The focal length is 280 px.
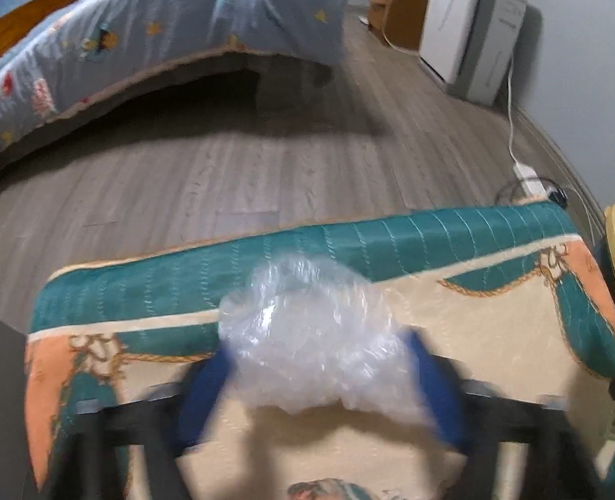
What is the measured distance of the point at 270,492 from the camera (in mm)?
102

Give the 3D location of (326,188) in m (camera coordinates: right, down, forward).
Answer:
(0.036, -0.122, 0.543)

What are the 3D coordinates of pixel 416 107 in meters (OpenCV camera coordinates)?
(0.338, -0.460, 0.764)

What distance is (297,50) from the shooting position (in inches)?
20.50

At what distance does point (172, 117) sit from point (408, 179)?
2.308 ft

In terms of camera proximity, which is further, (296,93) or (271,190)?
(296,93)

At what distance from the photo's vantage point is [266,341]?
0.111 m

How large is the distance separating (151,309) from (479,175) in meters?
0.716

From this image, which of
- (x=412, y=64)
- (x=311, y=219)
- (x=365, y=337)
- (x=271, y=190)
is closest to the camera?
(x=365, y=337)

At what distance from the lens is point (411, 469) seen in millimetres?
106

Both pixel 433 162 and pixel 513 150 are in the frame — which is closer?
pixel 433 162

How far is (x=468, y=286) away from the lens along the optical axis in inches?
6.05

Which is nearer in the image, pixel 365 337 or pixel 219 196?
pixel 365 337

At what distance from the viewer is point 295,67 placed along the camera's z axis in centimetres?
60.4

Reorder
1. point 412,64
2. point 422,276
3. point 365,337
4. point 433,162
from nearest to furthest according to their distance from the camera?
1. point 365,337
2. point 422,276
3. point 433,162
4. point 412,64

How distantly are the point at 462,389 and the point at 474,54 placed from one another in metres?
1.116

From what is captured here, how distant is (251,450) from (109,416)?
84 mm

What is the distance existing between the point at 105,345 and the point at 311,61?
72.6 centimetres

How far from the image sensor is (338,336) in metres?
0.113

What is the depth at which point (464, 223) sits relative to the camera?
17.0 centimetres

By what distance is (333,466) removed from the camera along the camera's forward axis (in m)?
0.110

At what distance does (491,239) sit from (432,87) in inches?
40.40

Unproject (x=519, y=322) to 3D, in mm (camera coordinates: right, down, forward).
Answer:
(139, 47, 141)
